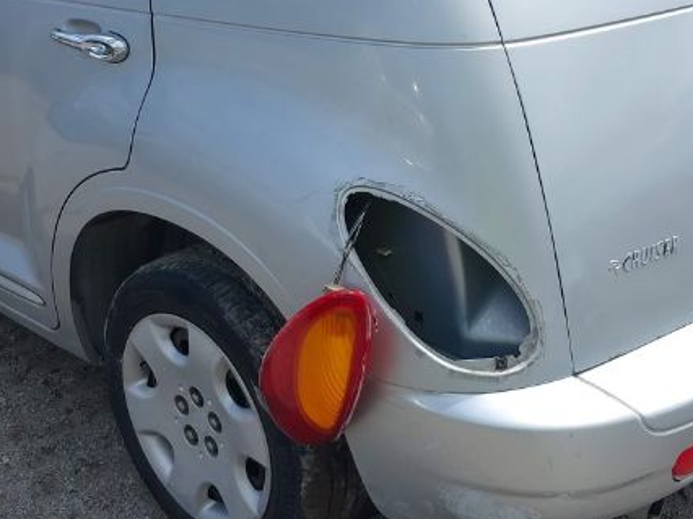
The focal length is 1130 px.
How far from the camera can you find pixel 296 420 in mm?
2060

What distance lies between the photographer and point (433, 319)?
81.5 inches

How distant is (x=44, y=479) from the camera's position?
3.06 m

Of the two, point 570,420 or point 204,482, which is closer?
point 570,420

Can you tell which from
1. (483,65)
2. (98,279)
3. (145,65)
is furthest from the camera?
(98,279)

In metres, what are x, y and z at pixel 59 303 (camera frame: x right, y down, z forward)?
(-0.72, 0.11, 2.87)

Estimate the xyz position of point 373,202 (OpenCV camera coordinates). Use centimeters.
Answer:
(5, -11, 207)

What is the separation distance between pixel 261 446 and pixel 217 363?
0.20 metres

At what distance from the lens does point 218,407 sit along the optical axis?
2.47m

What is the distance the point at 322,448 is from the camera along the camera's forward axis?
2328 millimetres

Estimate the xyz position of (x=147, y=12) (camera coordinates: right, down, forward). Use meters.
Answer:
(-0.42, -0.52, 2.37)

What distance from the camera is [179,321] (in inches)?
97.4

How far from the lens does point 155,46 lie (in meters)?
2.36

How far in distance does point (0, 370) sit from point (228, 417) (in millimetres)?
1368

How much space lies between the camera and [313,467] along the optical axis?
2329 millimetres

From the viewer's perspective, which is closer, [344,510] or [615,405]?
[615,405]

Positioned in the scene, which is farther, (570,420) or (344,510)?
(344,510)

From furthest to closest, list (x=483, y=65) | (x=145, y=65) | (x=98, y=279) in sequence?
(x=98, y=279), (x=145, y=65), (x=483, y=65)

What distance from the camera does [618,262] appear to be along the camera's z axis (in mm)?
2042

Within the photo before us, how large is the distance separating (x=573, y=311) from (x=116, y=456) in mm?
1592

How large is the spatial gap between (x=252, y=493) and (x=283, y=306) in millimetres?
550

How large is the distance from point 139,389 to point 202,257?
45 cm

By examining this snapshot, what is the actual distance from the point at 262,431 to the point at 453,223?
2.25 feet
